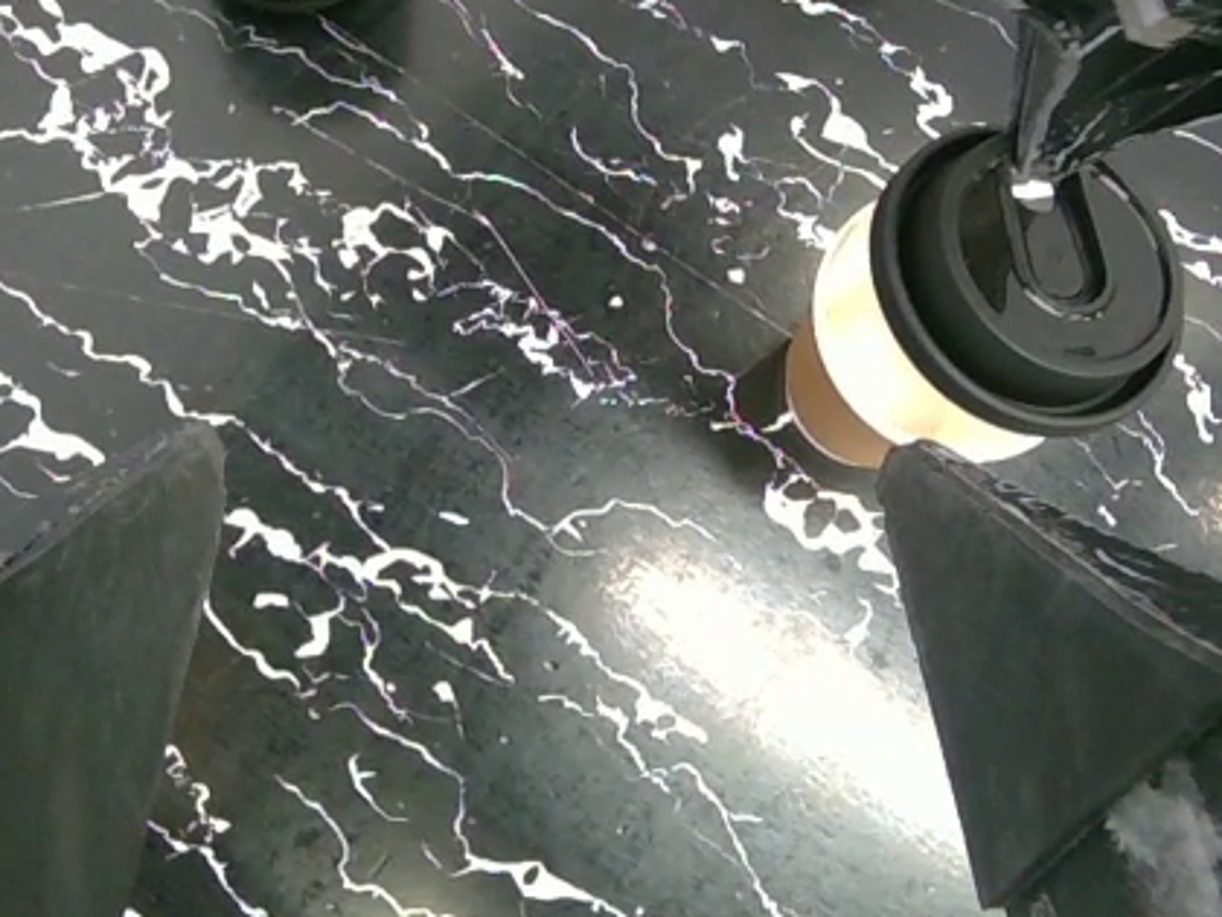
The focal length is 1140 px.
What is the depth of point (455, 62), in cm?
46.5
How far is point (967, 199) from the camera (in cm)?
29.7
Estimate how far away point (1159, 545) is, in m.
0.426
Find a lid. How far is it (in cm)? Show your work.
Location: (1040, 321)
Edge pixels: (871, 239), (1179, 336)
Size in pixels = sqrt((1179 - 871)**2 + (336 - 239)**2) = 323 px
True size ~ 8.3 cm
Distance = focal length * true size / size in pixels = 1140 * 8.3 / 323 = 29.3 cm
